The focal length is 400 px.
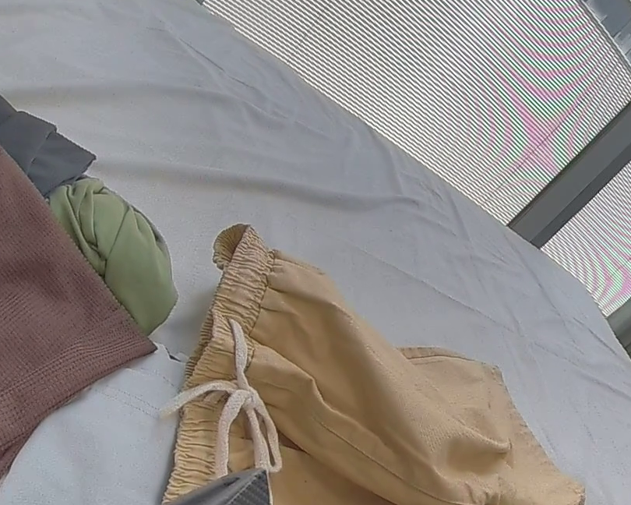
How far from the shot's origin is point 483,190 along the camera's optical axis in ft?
4.454

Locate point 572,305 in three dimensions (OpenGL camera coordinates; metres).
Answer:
(0.787, -0.164, -1.071)

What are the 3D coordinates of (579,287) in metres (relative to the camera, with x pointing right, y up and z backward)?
(1.021, -0.134, -1.344)

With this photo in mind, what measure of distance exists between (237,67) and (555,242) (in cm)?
126.0

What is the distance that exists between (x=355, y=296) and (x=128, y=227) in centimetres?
26.2

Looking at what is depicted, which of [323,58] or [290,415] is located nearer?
[290,415]

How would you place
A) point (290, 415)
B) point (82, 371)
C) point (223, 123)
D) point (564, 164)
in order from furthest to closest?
1. point (564, 164)
2. point (223, 123)
3. point (290, 415)
4. point (82, 371)

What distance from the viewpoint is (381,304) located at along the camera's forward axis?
0.487m

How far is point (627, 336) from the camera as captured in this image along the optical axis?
148.0cm

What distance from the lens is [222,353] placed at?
24.5cm

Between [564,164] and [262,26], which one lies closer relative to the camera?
[262,26]

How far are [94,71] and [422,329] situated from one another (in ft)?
1.728

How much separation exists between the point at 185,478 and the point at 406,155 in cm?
104.9

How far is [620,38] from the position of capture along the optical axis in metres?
0.991

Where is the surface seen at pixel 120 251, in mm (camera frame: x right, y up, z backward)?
(-134, 2, -276)

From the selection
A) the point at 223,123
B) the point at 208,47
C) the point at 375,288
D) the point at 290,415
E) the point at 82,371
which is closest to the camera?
the point at 82,371

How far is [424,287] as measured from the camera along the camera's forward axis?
0.582 m

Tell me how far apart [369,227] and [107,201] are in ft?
1.325

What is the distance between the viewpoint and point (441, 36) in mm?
1061

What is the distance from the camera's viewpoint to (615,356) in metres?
0.970

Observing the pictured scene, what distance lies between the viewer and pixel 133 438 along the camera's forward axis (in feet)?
0.692

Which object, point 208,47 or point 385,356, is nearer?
point 385,356

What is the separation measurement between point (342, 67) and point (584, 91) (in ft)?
2.707
